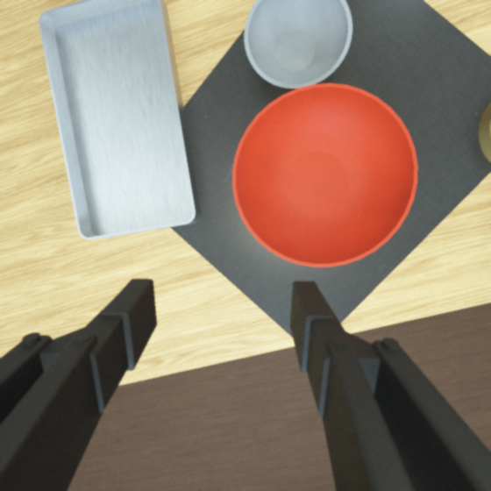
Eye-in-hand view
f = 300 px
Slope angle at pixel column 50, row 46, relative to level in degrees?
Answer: 90
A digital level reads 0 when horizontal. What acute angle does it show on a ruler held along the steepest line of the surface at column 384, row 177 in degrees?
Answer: 42
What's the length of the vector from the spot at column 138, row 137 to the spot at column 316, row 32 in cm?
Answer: 22.3
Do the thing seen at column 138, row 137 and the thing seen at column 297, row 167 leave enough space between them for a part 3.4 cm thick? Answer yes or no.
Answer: yes
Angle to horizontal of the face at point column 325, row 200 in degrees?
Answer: 0
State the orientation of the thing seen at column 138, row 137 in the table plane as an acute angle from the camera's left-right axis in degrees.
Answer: 81
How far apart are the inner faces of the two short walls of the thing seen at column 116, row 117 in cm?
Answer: 24.7
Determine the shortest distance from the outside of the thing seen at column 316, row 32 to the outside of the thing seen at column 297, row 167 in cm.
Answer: 0.9
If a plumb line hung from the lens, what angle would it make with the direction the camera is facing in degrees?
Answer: 8
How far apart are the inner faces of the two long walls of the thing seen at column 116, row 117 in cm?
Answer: 13.4
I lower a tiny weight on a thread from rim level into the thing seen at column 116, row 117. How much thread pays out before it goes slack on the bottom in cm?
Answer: 2.1
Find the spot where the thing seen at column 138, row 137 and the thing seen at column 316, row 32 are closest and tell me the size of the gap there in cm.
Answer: 8.0
